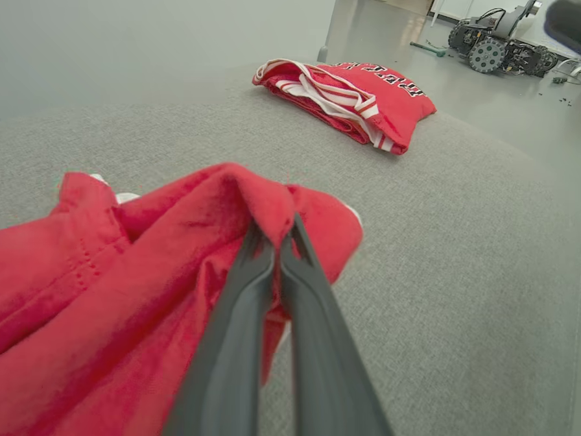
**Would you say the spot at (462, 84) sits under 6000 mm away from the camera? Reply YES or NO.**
YES

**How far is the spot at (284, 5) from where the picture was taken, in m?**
about 0.799 m

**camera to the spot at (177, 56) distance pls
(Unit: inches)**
about 25.6 in

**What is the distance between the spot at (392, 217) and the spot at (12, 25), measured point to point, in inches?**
about 23.1 in

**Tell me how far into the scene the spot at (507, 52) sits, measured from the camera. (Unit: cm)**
about 260.8 cm

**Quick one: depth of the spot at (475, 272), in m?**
about 0.244 m

